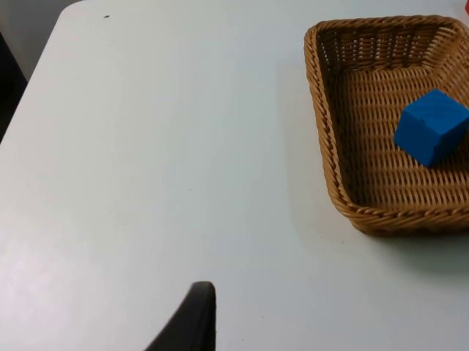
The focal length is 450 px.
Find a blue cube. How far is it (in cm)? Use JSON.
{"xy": [431, 126], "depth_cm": 45.6}
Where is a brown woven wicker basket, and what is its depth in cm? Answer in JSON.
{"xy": [333, 140], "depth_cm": 45.7}
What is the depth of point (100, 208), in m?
0.496
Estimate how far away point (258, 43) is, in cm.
66.7
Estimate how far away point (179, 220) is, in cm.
48.0
